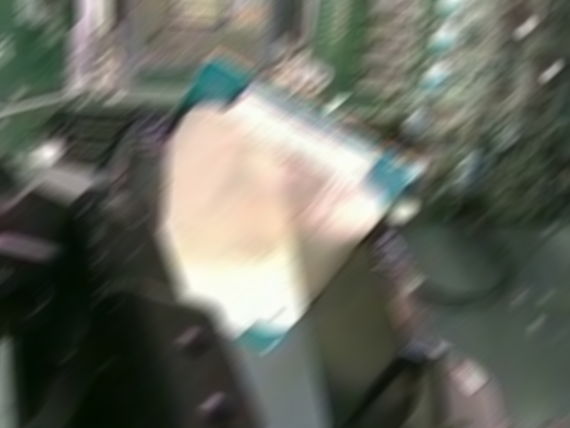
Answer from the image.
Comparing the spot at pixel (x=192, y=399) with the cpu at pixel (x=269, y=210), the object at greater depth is the cpu at pixel (x=269, y=210).
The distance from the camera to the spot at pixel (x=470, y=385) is 11.8 cm.
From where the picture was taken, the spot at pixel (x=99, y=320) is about 9.2 cm away.
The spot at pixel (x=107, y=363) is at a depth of 8.7 cm.
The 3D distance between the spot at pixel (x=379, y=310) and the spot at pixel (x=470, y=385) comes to 2.3 cm.
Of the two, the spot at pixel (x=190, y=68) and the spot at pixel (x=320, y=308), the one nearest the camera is the spot at pixel (x=320, y=308).
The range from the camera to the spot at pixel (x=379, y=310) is 13.7 cm.
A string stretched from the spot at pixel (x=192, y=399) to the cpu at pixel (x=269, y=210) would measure 7.2 cm.
